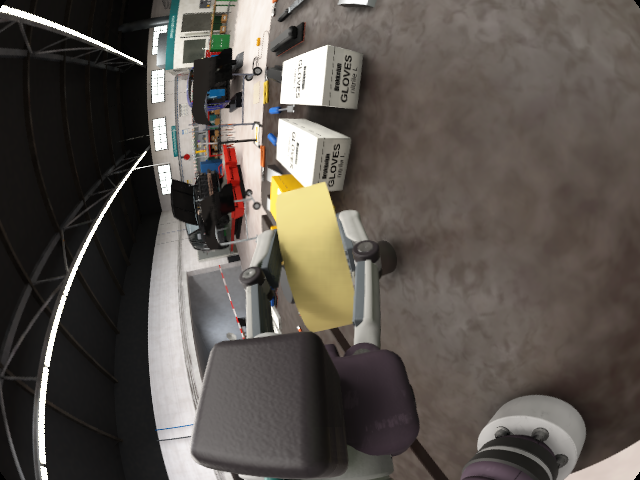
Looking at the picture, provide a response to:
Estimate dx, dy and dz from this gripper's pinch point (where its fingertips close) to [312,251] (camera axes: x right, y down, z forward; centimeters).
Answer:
(0.1, 0.3, 0.2)

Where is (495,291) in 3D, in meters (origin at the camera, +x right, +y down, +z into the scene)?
(0.224, 0.066, 0.242)

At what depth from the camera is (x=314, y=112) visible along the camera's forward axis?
0.568 m

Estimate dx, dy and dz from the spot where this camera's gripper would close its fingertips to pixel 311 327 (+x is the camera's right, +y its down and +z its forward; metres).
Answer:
(0.000, 0.054, 0.021)

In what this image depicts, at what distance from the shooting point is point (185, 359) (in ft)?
20.560

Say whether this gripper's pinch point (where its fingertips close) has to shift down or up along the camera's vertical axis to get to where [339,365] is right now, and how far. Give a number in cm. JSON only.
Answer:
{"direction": "down", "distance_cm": 2.7}

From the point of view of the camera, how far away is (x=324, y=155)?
45.1 centimetres

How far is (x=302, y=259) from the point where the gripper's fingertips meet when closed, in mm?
9

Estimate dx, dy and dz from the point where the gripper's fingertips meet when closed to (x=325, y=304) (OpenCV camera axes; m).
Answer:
(0.009, 0.034, 0.006)

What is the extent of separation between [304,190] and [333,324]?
0.092m

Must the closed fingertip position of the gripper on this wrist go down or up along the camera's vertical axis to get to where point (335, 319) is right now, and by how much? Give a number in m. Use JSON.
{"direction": "down", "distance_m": 0.047}

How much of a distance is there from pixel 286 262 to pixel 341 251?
3.1cm

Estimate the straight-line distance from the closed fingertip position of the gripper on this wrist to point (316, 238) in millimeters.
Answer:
6

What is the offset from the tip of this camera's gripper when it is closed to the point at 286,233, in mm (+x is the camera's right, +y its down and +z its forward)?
(-14, -7, 6)

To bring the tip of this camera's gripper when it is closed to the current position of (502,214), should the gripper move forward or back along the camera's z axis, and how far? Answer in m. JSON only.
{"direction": "forward", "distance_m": 0.093}

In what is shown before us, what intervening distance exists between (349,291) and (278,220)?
5.9cm

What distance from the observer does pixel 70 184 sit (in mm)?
4463

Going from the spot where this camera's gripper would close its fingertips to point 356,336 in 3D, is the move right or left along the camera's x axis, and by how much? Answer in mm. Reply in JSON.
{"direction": "right", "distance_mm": 18}

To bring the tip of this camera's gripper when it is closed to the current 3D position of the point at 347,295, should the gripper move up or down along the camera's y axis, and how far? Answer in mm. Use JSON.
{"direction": "down", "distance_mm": 29}

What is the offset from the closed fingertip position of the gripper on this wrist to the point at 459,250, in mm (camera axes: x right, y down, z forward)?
(197, 11, 159)
